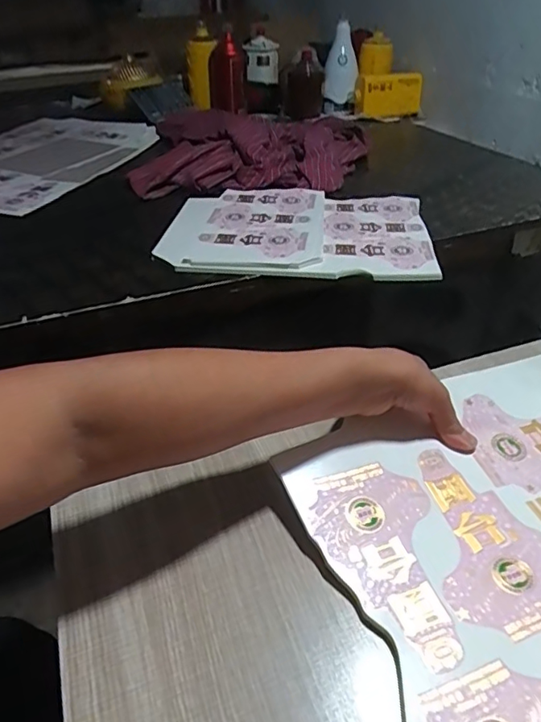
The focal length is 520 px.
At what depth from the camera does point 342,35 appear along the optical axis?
1308mm

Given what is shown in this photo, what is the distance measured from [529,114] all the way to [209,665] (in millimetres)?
1096

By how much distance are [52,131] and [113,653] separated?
146.1cm

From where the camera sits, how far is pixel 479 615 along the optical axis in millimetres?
342

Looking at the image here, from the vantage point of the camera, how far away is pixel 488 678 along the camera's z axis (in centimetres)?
31.1

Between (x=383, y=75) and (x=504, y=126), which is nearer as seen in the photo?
(x=504, y=126)

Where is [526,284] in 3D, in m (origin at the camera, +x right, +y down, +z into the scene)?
(0.491, -0.146, 1.008)

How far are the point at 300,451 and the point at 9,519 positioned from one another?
8.87 inches

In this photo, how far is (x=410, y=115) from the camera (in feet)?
4.392

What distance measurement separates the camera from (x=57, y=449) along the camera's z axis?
273 mm

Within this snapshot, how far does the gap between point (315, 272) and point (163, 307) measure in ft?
0.626

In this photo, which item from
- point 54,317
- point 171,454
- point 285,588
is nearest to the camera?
point 171,454

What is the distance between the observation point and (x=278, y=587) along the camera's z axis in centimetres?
36.3

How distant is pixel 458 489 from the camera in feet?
1.360

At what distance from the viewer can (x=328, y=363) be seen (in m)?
0.386

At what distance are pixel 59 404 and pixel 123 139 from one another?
1.190m

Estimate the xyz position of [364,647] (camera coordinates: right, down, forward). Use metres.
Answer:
(0.059, 0.180, 0.330)

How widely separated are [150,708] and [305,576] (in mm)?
125

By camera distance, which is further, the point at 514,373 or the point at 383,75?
the point at 383,75

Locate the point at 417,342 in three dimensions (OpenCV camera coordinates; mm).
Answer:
(308, -40, 1100)

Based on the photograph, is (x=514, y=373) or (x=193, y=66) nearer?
(x=514, y=373)

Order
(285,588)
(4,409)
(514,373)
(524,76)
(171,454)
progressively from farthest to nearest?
(524,76), (514,373), (285,588), (171,454), (4,409)

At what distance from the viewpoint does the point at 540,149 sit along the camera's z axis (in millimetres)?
1003
